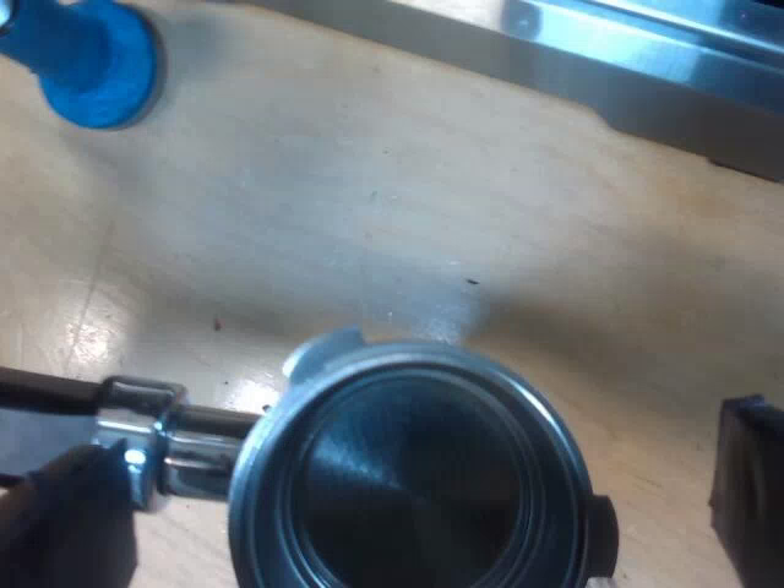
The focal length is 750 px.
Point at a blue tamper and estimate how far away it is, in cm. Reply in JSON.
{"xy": [91, 49], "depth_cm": 27.3}
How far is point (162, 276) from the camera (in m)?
0.301
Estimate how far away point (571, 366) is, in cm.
27.1
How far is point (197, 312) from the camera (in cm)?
29.8
